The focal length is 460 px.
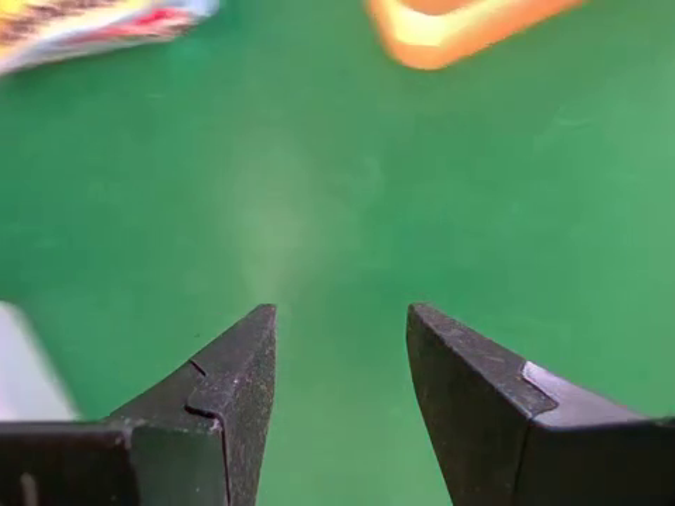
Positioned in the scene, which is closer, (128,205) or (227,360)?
(227,360)

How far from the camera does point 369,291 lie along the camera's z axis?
0.24m

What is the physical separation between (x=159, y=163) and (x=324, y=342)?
13.5 centimetres

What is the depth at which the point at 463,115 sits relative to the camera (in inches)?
9.47

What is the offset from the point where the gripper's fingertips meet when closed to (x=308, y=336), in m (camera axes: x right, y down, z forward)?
(-0.019, 0.026, 0.134)

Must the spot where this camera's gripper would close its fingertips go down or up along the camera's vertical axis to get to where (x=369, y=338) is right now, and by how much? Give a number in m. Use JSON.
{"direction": "down", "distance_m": 0.026}

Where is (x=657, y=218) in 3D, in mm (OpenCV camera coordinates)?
(158, -17, 233)

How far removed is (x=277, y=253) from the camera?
245 mm

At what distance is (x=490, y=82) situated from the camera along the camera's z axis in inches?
9.44

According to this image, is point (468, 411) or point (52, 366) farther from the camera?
point (52, 366)

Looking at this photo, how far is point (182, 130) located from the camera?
0.25m

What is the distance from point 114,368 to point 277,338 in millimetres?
96

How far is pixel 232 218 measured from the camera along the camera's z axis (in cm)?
24.7

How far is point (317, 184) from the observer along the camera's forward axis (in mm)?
245

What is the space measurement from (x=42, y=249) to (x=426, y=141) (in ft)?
0.74

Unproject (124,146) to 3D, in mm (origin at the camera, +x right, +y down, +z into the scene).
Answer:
(-121, -60, 252)

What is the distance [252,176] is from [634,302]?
0.20 metres

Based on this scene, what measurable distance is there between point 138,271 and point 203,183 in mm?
62

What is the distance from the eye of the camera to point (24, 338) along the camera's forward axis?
250 millimetres

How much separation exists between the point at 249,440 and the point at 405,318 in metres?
0.17

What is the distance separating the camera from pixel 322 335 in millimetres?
243

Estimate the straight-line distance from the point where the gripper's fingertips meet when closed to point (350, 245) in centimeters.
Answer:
13.5

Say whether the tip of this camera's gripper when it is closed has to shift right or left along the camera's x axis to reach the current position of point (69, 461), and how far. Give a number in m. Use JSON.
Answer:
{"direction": "left", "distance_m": 0.025}

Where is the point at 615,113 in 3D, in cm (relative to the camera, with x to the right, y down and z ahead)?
(13.9, -7.0, 23.5)

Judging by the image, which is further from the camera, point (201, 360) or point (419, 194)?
point (419, 194)
